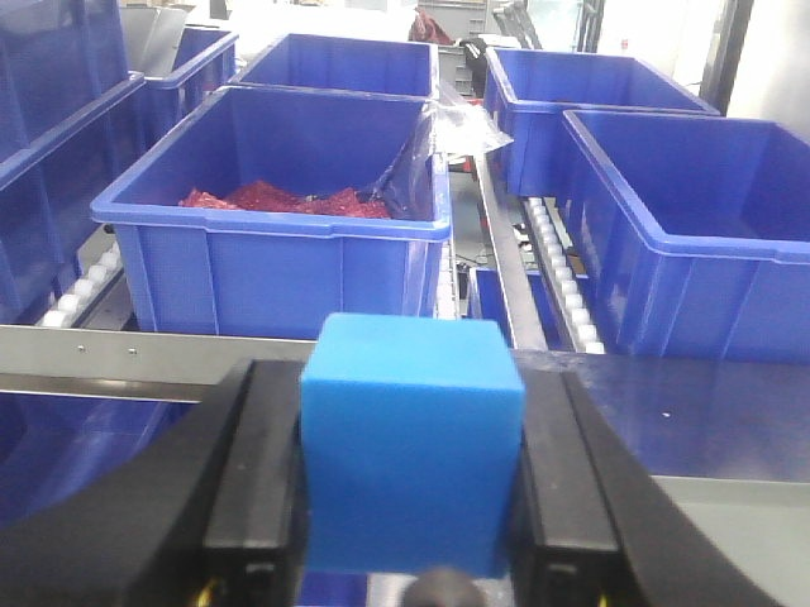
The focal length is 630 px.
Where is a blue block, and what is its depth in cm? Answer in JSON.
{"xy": [411, 401], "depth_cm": 9.1}
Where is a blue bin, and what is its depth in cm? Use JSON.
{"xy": [223, 272], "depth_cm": 64.5}
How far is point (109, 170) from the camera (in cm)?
91.3
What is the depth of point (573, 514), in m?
0.080
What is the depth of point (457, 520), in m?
0.102
